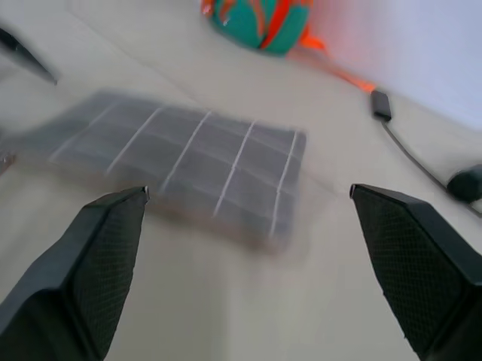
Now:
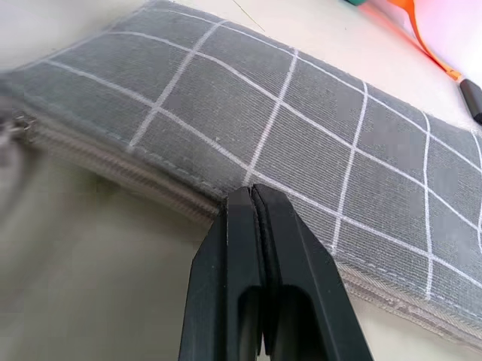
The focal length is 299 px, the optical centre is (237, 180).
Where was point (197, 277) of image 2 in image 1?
on the gripper
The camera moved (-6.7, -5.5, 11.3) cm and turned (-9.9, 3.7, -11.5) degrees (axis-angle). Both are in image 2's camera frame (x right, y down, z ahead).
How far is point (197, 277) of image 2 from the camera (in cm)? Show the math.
Same point in image 1: it moves with the camera, so can't triangulate
Estimated depth ≈ 6.0 cm
